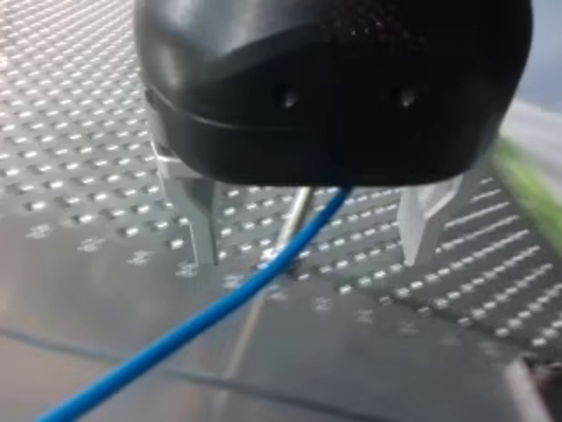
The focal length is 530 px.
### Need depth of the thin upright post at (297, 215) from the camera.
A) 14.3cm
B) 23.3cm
B) 23.3cm

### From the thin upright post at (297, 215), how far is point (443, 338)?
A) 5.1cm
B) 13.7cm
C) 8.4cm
C) 8.4cm

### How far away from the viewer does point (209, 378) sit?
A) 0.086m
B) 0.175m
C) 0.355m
B) 0.175m

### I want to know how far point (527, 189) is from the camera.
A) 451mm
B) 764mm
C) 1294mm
A) 451mm

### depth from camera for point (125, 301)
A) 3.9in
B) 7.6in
B) 7.6in

